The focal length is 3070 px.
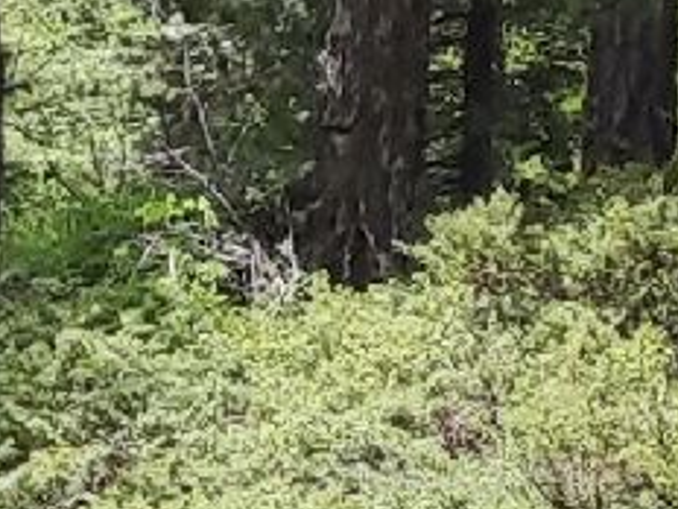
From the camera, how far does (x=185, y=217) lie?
861 inches

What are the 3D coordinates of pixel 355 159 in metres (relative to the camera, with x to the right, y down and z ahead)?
(0.05, -0.52, 17.14)

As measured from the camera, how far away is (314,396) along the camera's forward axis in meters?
14.0

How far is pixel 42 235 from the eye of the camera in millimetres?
20693

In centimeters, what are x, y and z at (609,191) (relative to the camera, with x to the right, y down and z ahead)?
(134, -32, 1626)

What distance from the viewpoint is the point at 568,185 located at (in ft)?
54.4

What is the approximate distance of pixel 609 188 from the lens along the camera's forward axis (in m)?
16.3

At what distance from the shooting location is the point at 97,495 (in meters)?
13.0

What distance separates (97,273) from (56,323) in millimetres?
2058

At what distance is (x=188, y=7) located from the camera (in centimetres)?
2191

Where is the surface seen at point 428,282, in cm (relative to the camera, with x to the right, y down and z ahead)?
(42, 14, 1591)

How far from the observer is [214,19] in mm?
21751

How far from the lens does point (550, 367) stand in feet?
46.0
